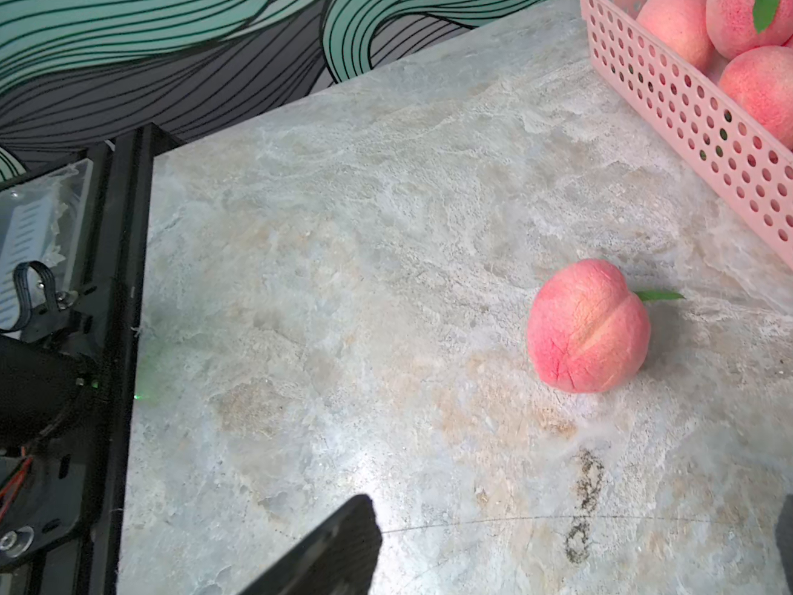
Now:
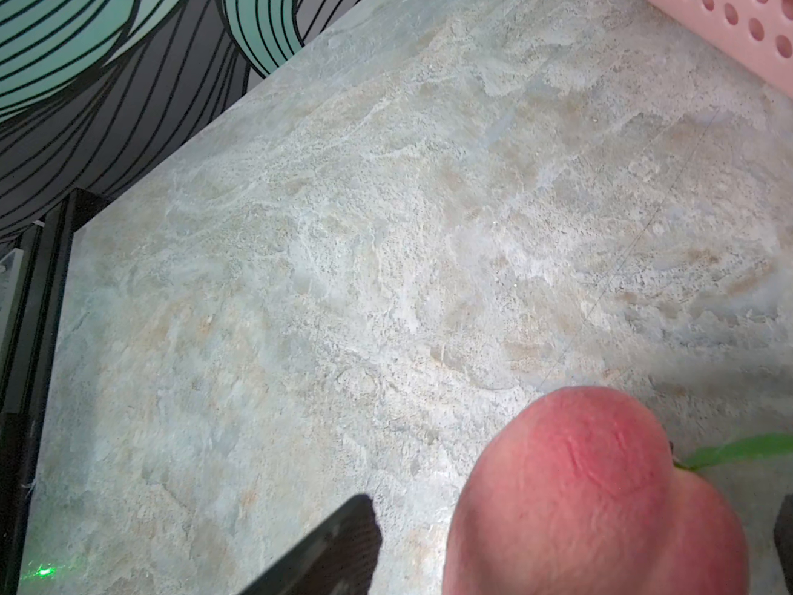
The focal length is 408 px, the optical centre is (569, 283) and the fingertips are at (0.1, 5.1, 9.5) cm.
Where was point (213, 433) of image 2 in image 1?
[318, 301]
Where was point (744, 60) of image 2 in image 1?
[673, 145]
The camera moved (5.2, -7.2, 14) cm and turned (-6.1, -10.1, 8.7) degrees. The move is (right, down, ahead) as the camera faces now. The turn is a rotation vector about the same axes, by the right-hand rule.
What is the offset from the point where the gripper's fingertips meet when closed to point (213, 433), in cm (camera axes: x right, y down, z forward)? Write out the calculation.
In image 1: (318, 301)
Lens distortion: small
With the camera's turn undone = (318, 301) rotated by (6.1, 10.1, -8.7) degrees = (411, 287)
Shift in x = 411 − 213 = 198 px
Pixels from centre = 411 − 569 = -158 px
Depth = (focal length × move right − pixels from centre × move ahead) ÷ shift = (408 × 5.2 − (-158) × 14) ÷ 198 = (2121.6 − (-2212)) ÷ 198 = 4333.6 ÷ 198 = 21.9 cm
Right of the camera ≈ -19.2 cm
Down from the camera ≈ 7.5 cm
Offset = (right, down, depth) − fingertips = (-19.2, 7.5, 21.9) − (0.1, 5.1, 9.5) = (-19.3, 2.4, 12.4) cm
Between the fingers? no
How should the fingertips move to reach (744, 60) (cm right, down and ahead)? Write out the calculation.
In image 1: (673, 145)
Lens distortion: small, but non-square pixels can throw off triangulation
Depth ≈ 18.3 cm
Right of the camera ≈ 7.8 cm
Down from the camera ≈ -9.3 cm
Offset = (right, down, depth) − fingertips = (7.8, -9.3, 18.3) − (0.1, 5.1, 9.5) = (7.7, -14.4, 8.8) cm
Between the fingers? no
